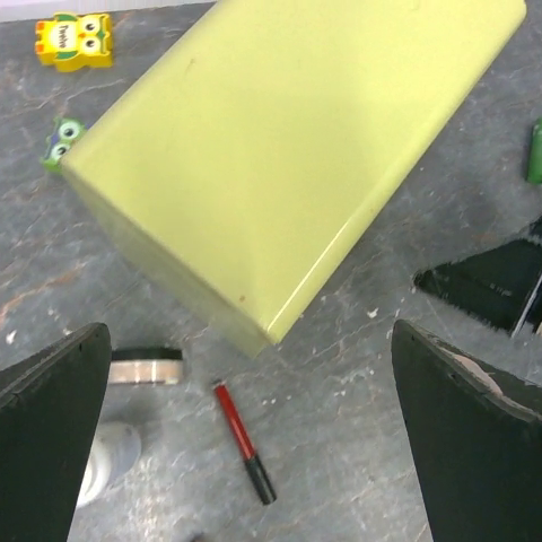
- In a depth map coloured red for near and blue for far, would the owl block at x=72, y=45 be bluer than the white bottle at x=115, y=446?
- yes
- To drop the owl block at x=72, y=45 out of the shot soonest, which way should the camera pan, left or right?
- right
- Within the frame, could more equal-width items be lined up side by side to the right of the white bottle at x=115, y=446 than to its left?
- yes
- When painting this scene from back to front, would the owl block at x=72, y=45 be painted before the white bottle at x=115, y=446?
- yes
- If grasping right here misses the white bottle at x=115, y=446, was the gripper too far to the left or right in the camera view?
- right
- With scissors working up from the picture's bottom, which of the owl block at x=72, y=45 or the white bottle at x=115, y=446 do they reach first?
- the white bottle
